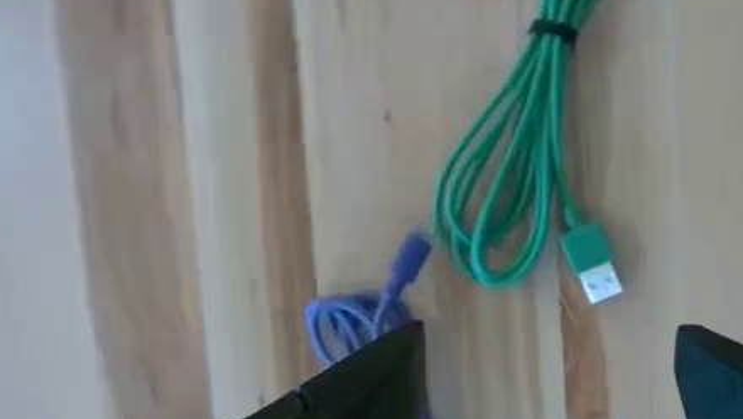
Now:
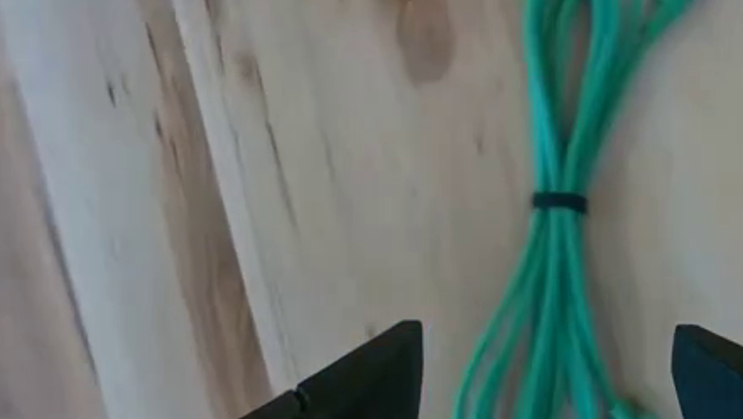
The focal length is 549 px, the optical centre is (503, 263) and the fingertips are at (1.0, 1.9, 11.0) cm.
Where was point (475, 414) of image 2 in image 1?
[453, 189]
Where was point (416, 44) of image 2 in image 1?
out of view
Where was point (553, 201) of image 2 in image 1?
[547, 28]
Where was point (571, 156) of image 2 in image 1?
out of view
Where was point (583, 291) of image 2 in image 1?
[559, 101]
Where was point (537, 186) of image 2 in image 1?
[538, 14]
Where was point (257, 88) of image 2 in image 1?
out of view
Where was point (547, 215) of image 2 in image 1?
[541, 38]
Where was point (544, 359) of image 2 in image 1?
[516, 156]
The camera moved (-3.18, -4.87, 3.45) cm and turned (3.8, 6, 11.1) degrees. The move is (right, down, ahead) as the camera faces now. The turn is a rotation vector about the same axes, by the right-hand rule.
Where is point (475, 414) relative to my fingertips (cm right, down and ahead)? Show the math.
In image 1: (453, 189)
Lens distortion: small
Without the rotation = (453, 189) rotated by (-3.8, -6, -11.1) degrees = (385, 241)
Disparity in y = 241 - 414 = -173 px
Pixels from centre = 241 - 263 = -22 px
Depth = (focal length * move down - pixels from centre * move ahead) / disparity = (549 * (-4.87) - (-22) * 3.45) / (-173) = (-2673.63 - (-75.9)) / (-173) = -2597.73 / (-173) = 15.0 cm
Right of the camera = (x - centre x) * depth / focal length = (475 - 503) * 15.0 / 549 = -0.8 cm
Down from the camera = (y - centre y) * depth / focal length = (414 - 263) * 15.0 / 549 = 4.1 cm
Offset = (right, down, depth) - fingertips = (-0.8, 4.1, 15.0) - (1.0, 1.9, 11.0) = (-1.8, 2.2, 4.0) cm
Between the fingers? no
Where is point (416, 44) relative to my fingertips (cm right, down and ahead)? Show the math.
In image 1: out of view, so can't triangulate
Estimated depth: about 15.5 cm
Right of the camera = (x - centre x) * depth / focal length = (416 - 503) * 15.5 / 549 = -2.5 cm
Down from the camera = (y - centre y) * depth / focal length = (44 - 263) * 15.5 / 549 = -6.2 cm
Offset = (right, down, depth) - fingertips = (-2.5, -6.2, 15.5) - (1.0, 1.9, 11.0) = (-3.5, -8.1, 4.5) cm
Between the fingers? no
